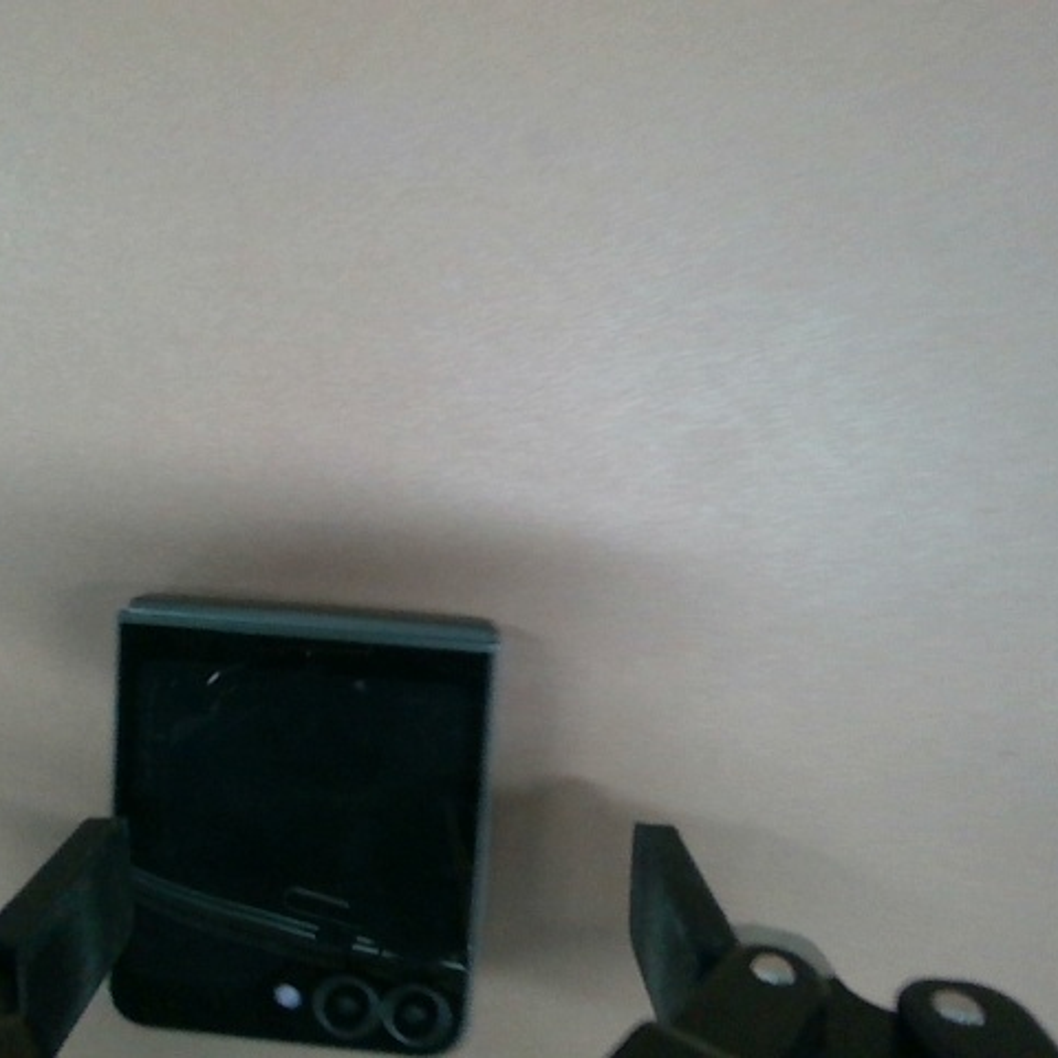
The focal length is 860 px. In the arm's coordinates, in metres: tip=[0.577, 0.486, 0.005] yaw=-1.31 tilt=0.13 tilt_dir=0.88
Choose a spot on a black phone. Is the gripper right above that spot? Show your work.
Black phone: at (303, 743)
Spot straight below the gripper: (388, 842)
Error right in the picture ≈ -0.014 m
Error up in the picture ≈ 0.021 m
Picture right, in the arm's axes = (cos(yaw), sin(yaw)) = (cos(-1.31), sin(-1.31)) = (0.258, -0.966)
Picture up, in the arm's axes = (-sin(yaw), cos(yaw)) = (0.966, 0.258)
Move = error right * picture right + error up * picture up = -0.014 * (0.258, -0.966) + 0.021 * (0.966, 0.258) = (0.017, 0.019) m
Target = tip + move = (0.577, 0.486) + (0.017, 0.019) = (0.594, 0.505) m
Length of the move = sqrt(0.017^2 + 0.019^2) = 0.025 m
Lined up (within 0.02 m)? 0.025 >= 0.02, so no
